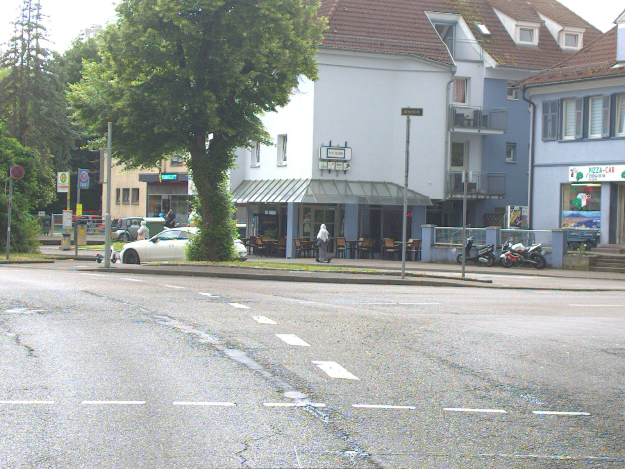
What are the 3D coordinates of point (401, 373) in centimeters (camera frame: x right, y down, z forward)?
(87, 134, 1299)

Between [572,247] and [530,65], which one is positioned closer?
[572,247]

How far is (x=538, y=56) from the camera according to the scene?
6117 cm

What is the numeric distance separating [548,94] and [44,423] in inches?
1861

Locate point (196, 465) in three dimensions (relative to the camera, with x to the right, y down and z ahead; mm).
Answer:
(-696, 1372, 8007)

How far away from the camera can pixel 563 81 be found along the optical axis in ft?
174

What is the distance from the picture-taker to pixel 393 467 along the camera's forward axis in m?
8.11

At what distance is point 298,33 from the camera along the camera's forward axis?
33.8 meters

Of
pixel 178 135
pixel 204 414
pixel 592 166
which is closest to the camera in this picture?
pixel 204 414

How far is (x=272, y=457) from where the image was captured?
8328 mm

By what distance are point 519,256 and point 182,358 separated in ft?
119

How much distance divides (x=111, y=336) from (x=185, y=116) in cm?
2194

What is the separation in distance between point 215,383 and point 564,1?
57708mm

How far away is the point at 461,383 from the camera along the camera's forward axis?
12412mm

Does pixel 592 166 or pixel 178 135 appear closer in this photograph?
pixel 178 135

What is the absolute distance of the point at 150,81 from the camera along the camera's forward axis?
3519 centimetres

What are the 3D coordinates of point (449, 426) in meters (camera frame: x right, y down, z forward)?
(0.99, 1.38, 9.69)

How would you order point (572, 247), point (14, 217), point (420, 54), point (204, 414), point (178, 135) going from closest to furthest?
point (204, 414)
point (178, 135)
point (14, 217)
point (572, 247)
point (420, 54)

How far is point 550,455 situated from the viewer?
875cm

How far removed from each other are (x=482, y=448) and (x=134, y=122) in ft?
99.0

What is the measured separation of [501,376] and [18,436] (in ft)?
19.2

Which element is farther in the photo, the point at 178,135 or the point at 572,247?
the point at 572,247

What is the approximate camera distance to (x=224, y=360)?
13601 mm
